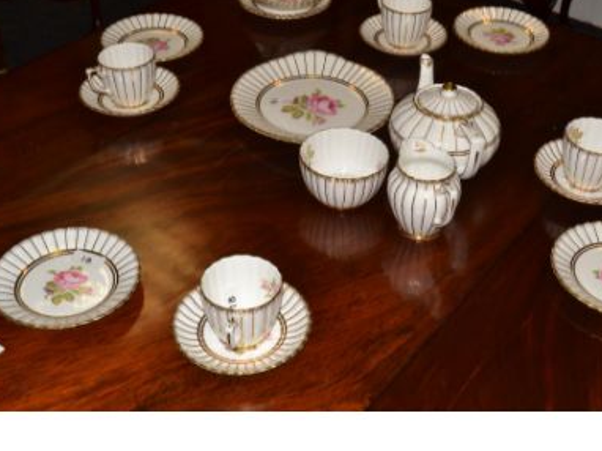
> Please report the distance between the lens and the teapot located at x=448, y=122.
1.61 meters.
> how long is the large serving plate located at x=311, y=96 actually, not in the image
0.22 meters.
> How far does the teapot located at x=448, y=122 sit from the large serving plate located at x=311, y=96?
0.28 meters.
